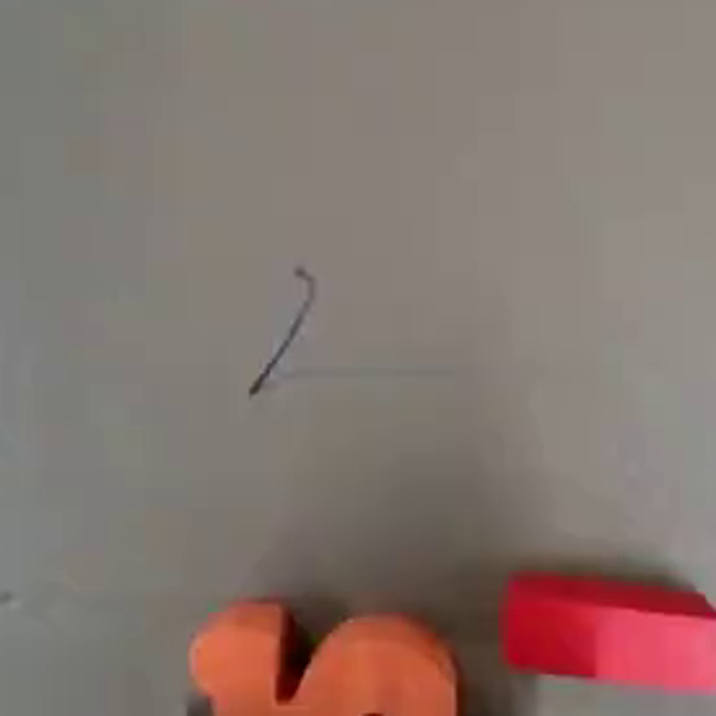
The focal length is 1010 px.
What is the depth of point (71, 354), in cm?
15.2
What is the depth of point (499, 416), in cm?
15.0
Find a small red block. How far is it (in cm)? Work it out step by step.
Location: (564, 626)
Opposite edges: (608, 680), (621, 585)
Apparent span = sqrt((621 - 608)^2 + (680 - 585)^2) = 96 px
True span ≈ 1.4 cm
Depth = focal length * true span / apparent span = 1010 * 1.4 / 96 = 14.7 cm
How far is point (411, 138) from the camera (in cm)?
14.4
